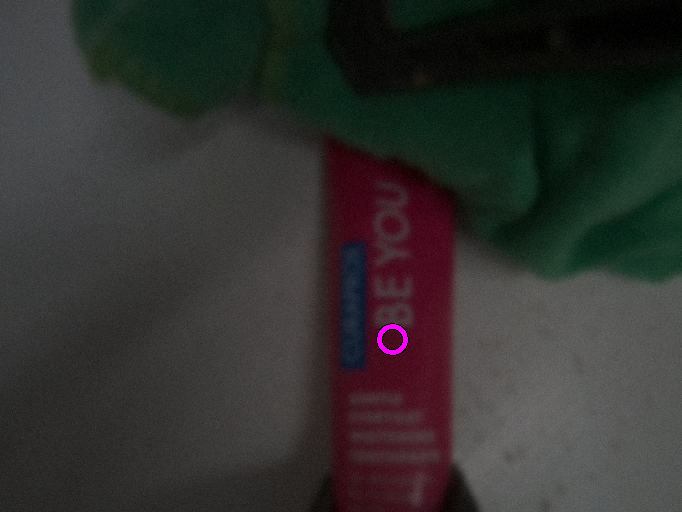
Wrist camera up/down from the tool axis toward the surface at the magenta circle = up
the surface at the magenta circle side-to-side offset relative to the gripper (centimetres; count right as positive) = 0.1
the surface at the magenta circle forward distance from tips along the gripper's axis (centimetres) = 0.9
